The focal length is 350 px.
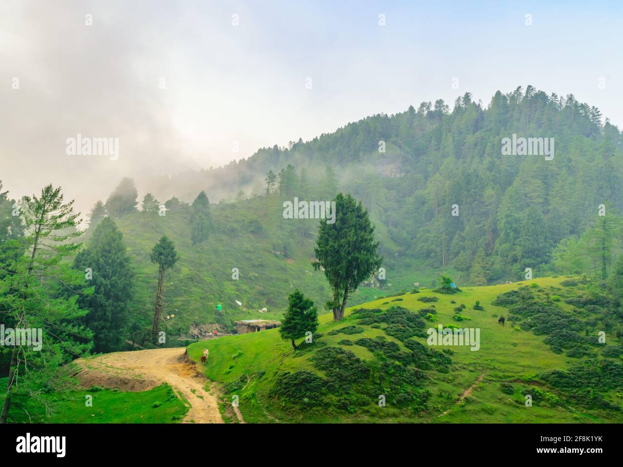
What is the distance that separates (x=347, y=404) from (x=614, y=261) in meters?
67.7

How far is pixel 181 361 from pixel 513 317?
4629 centimetres

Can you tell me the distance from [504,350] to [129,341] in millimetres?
58603

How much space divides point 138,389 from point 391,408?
1027 inches

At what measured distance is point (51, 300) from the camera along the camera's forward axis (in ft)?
90.7

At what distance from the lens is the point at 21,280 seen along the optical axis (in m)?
25.8

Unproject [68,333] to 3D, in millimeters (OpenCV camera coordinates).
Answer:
(-35399, 14645, 51089)

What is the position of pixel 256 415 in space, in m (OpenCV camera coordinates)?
(-4.25, 14.06, 27.08)

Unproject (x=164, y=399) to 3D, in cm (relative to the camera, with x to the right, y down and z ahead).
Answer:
(-1358, 1532, 3241)

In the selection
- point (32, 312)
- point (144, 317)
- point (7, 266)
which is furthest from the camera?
point (144, 317)

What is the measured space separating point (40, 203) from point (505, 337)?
5016 centimetres

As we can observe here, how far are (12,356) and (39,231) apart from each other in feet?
31.0

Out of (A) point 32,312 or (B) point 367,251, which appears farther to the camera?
(B) point 367,251

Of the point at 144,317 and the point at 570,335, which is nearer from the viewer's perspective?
the point at 570,335

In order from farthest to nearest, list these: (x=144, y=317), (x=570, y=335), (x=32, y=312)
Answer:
(x=144, y=317) → (x=570, y=335) → (x=32, y=312)

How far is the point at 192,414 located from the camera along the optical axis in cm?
2858

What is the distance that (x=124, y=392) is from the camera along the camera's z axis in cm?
3594

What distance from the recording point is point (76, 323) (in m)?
52.9

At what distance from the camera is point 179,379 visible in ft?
131

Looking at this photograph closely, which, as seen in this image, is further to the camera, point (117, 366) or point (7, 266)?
point (117, 366)

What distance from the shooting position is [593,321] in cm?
4428

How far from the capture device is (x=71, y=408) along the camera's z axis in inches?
1207

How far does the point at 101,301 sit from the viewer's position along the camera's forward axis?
54.4 meters
